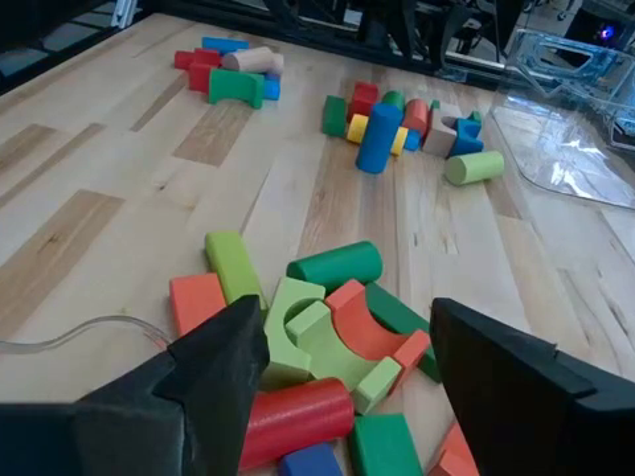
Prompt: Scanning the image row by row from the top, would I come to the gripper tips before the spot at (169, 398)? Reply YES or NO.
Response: YES

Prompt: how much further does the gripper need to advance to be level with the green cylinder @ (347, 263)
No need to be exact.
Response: Approx. 7 inches

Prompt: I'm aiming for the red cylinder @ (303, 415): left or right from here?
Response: Left

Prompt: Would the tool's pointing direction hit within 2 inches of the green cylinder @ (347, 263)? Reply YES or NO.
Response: NO

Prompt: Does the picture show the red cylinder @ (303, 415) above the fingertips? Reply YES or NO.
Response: NO

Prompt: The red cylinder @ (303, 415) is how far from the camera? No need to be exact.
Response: Approx. 8 inches

